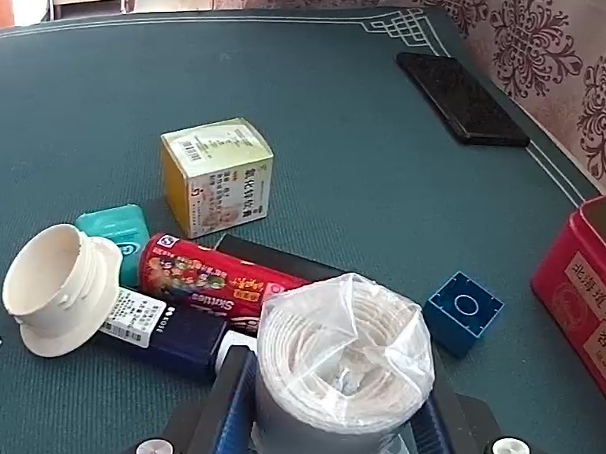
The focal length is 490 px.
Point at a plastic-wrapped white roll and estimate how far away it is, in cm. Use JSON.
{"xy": [345, 347], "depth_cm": 9.5}
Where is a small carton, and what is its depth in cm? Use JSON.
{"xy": [218, 169], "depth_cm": 24.2}
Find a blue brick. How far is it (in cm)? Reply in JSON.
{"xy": [463, 307], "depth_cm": 23.9}
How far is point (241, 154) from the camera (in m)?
0.253
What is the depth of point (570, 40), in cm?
41.6
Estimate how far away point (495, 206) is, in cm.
33.5
